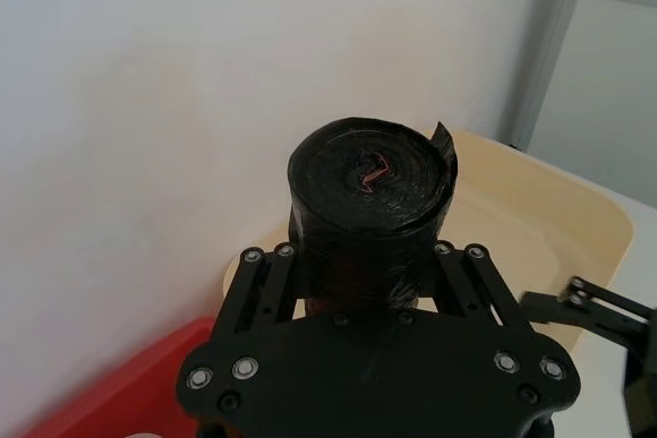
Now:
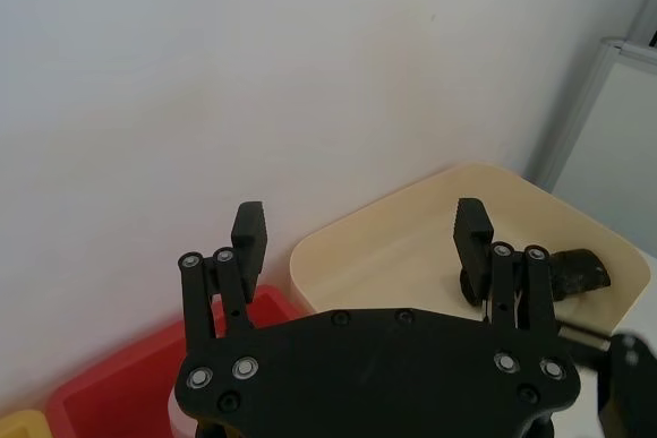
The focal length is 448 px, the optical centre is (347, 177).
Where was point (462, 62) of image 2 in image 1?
[401, 20]
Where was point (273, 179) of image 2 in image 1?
[178, 200]
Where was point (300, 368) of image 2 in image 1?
on the gripper
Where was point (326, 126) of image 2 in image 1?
[236, 125]
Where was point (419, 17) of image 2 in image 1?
out of view
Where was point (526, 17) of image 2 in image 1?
out of view
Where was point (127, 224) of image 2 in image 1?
out of view
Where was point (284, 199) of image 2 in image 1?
[201, 219]
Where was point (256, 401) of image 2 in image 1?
on the gripper
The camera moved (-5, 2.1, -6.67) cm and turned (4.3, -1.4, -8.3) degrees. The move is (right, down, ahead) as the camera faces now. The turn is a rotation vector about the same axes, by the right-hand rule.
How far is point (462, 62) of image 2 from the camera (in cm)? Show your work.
In image 1: (401, 20)
Lens distortion: small
Corrected for the turn = (401, 20) rotated by (-4.3, 1.4, 8.3) degrees = (430, 66)
Disparity in x = 430 - 462 = -32 px
Pixels from centre = 430 - 347 = 83 px
Depth = (focal length * move right - pixels from centre * move ahead) / disparity = (448 * (-5) - 83 * (-6.67)) / (-32) = (-2240 - (-553.61)) / (-32) = -1686.39 / (-32) = 52.7 cm
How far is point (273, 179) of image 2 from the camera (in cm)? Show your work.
In image 1: (178, 200)
Lens distortion: small
Corrected for the turn = (178, 200) rotated by (-4.3, 1.4, 8.3) degrees = (186, 210)
Disparity in x = 186 - 273 = -87 px
Pixels from centre = 186 - 347 = -161 px
Depth = (focal length * move right - pixels from centre * move ahead) / disparity = (448 * (-5) - (-161) * (-6.67)) / (-87) = (-2240 - 1073.87) / (-87) = -3313.87 / (-87) = 38.1 cm
